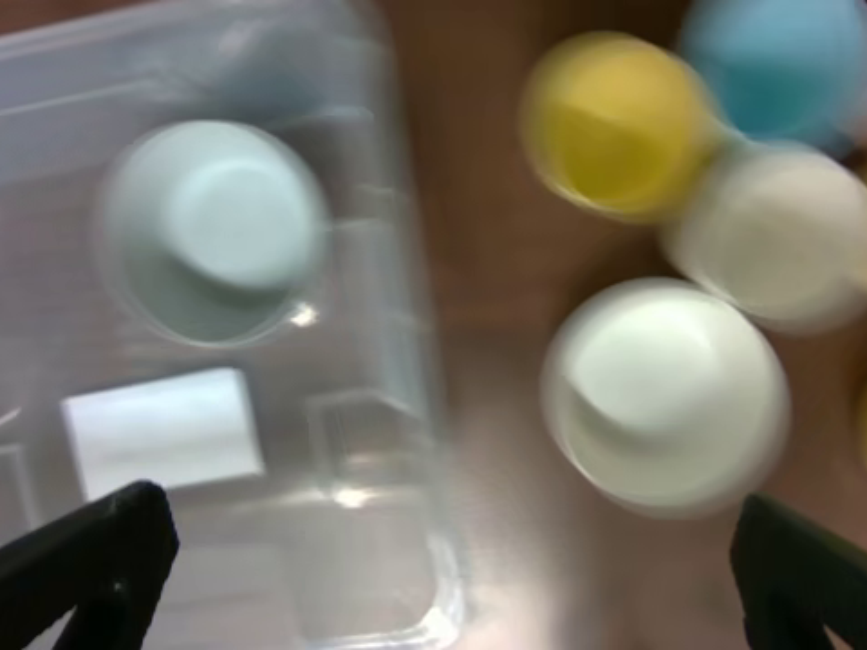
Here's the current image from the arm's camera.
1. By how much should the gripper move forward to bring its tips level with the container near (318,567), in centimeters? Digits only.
21.1
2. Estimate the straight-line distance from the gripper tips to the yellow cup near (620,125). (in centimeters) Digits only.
24.0
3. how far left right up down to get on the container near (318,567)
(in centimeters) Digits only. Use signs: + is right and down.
(-8.4, 23.6)
